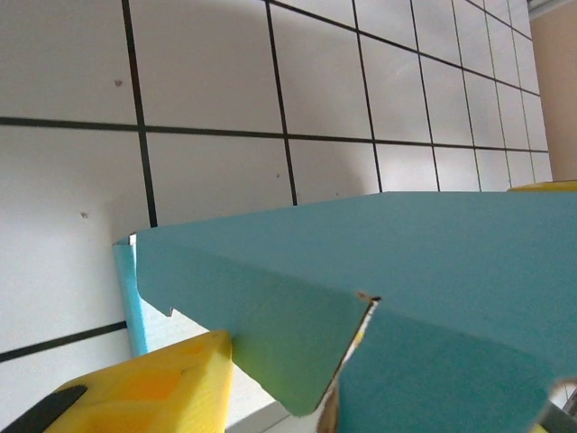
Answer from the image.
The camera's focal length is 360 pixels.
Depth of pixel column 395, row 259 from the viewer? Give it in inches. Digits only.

3.5

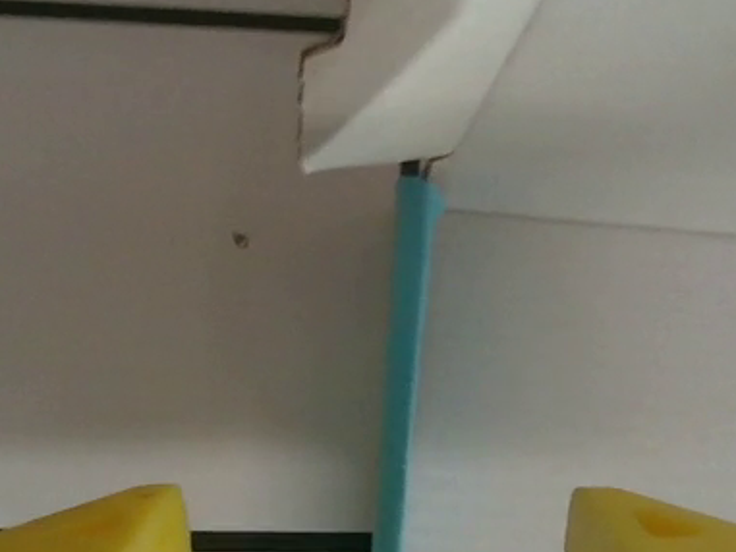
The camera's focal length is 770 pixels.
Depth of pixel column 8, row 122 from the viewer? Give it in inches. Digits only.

5.7

